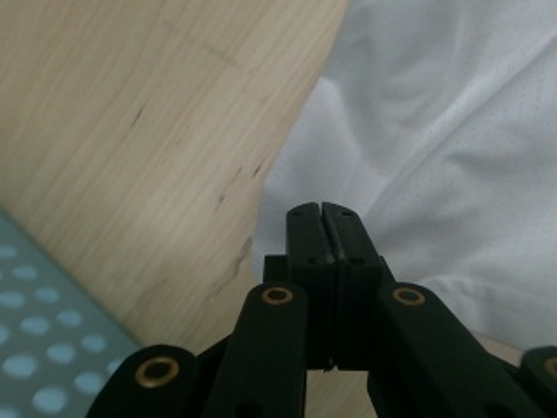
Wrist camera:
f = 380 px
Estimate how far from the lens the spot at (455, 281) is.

11.9 cm

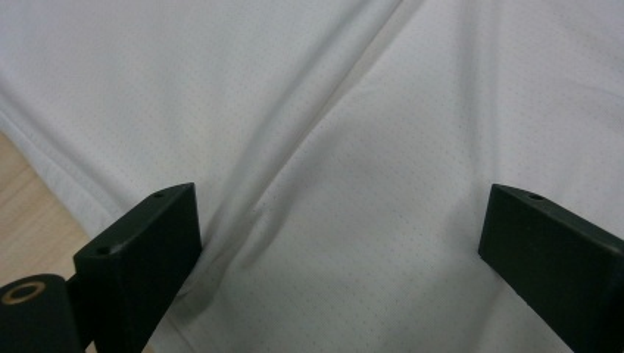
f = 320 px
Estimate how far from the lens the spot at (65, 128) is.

12.4 cm

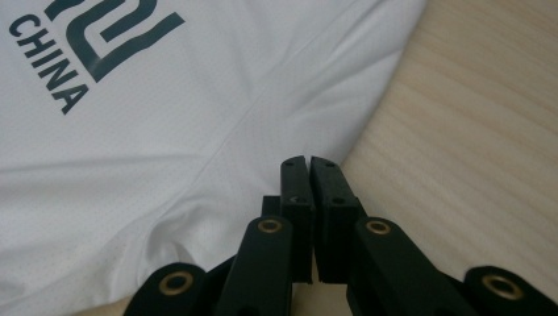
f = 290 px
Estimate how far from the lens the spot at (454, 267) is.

11.9 cm

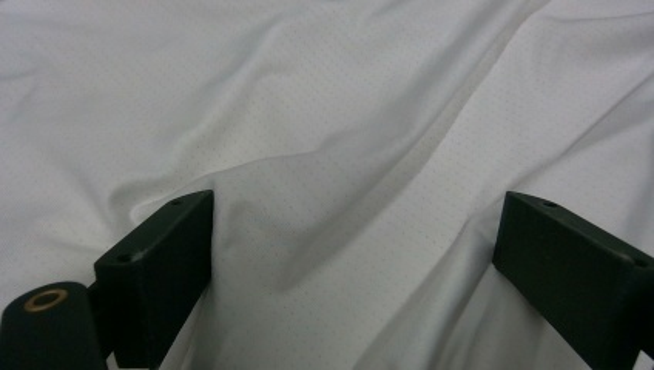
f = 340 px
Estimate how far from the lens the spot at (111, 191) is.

12.0 cm

